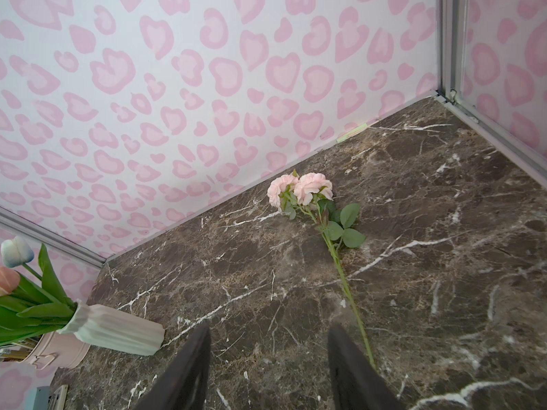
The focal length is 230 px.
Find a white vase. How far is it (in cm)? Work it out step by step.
Pixel: (103, 326)
Endpoints: (72, 317), (161, 343)
Apparent span = √((161 - 72)² + (343 - 317)²) = 93 px
Actual span ≈ 17.8 cm
Distance from the camera = focal length × actual span / apparent span = 230 × 17.8 / 93 = 44.0 cm
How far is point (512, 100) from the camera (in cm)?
38.7
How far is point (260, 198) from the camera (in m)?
0.591
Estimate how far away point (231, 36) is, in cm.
43.6
